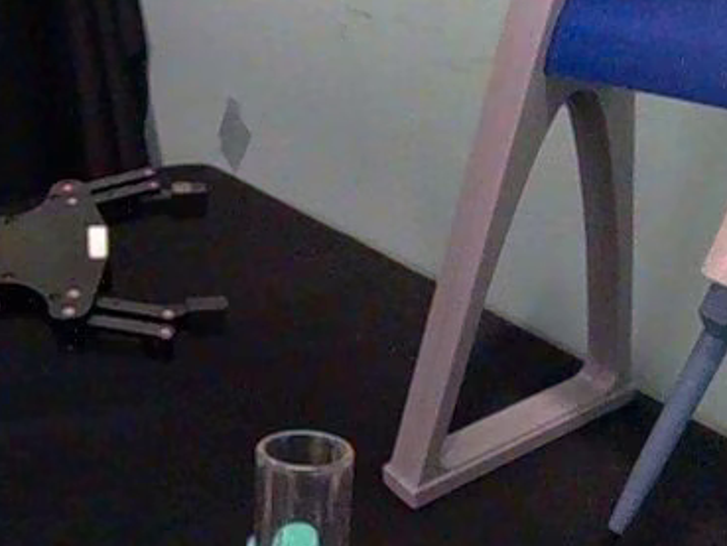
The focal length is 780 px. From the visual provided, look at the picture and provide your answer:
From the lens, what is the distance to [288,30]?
68.2 centimetres

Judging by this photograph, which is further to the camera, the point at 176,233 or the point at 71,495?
the point at 176,233

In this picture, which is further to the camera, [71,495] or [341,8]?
[341,8]

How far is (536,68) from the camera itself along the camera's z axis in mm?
325

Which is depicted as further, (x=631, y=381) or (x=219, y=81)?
(x=219, y=81)

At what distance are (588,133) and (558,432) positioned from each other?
162mm

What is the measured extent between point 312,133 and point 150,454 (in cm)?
37.0

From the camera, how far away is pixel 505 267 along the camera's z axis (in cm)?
55.2

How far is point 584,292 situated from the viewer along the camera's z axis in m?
0.50

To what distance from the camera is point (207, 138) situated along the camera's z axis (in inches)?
33.88

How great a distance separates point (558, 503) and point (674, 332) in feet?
0.42

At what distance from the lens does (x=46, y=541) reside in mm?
350

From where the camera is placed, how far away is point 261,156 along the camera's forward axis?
2.563 feet

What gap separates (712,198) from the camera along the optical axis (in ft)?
1.38

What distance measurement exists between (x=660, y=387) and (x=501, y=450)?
4.69 inches

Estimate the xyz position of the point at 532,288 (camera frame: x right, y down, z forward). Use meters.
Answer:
(0.111, 0.012, 0.538)

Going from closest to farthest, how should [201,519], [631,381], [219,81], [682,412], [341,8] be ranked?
[682,412]
[201,519]
[631,381]
[341,8]
[219,81]

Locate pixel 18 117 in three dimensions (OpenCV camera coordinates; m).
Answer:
(-0.407, -0.186, 0.889)

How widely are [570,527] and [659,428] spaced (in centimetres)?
12.7

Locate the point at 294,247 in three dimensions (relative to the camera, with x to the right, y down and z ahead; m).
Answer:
(-0.060, -0.021, 0.665)

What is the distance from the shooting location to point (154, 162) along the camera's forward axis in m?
1.00

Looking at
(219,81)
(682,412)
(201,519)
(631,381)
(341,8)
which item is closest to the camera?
(682,412)

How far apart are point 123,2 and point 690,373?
2.634ft
